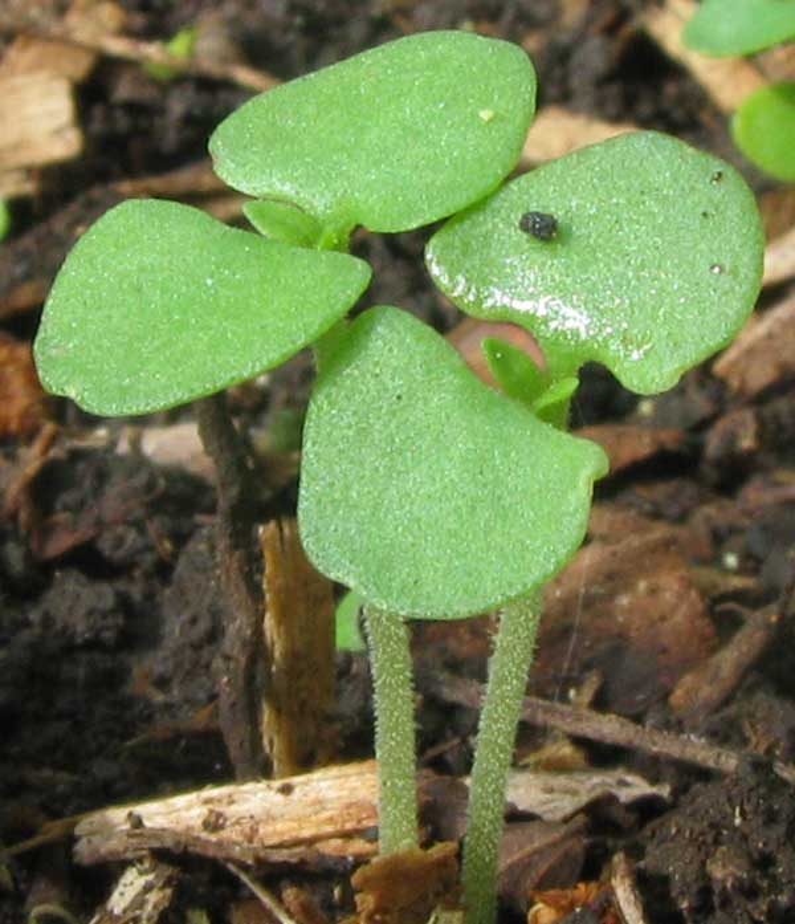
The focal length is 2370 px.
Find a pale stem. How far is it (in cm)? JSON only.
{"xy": [394, 728], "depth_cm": 8.4}
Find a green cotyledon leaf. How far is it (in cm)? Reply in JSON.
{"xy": [612, 257], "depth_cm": 7.9}
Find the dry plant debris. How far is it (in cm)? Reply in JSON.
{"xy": [248, 822], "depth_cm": 9.4}
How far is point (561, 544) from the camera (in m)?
0.073
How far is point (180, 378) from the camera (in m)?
0.074
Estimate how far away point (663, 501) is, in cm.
11.5
